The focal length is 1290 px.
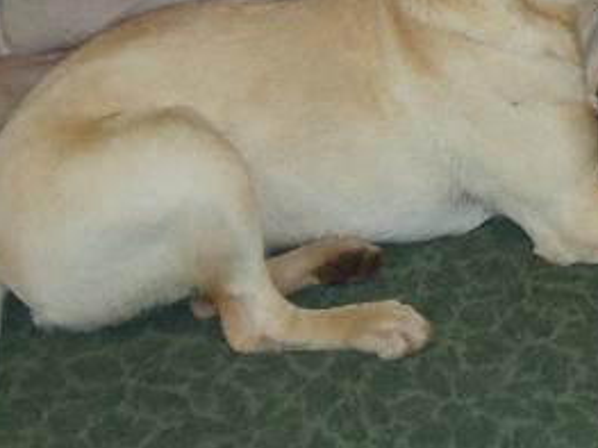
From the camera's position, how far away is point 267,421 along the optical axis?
237 centimetres

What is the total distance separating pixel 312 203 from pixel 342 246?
13 centimetres

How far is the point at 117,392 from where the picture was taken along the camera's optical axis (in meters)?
2.49

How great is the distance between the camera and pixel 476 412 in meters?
2.29

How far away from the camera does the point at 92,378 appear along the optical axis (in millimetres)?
2526

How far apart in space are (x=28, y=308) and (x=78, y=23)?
1.85ft

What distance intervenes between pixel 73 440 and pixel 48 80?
651 mm

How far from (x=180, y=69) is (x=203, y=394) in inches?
23.7

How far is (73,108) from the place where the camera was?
2.31 metres

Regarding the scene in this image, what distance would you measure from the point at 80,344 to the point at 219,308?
1.10ft

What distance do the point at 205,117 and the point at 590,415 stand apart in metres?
0.85

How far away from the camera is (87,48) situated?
241cm

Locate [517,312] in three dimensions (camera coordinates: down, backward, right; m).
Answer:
(0.17, -2.43, 0.41)

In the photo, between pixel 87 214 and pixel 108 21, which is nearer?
pixel 87 214

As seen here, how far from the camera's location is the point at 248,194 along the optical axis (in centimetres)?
226

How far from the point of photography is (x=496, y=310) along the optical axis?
8.04 ft

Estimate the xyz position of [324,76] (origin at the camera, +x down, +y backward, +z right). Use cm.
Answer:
(-26, -232, 4)

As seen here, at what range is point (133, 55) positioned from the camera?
234cm

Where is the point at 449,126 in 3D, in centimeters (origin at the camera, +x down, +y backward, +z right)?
(-18, -233, 27)
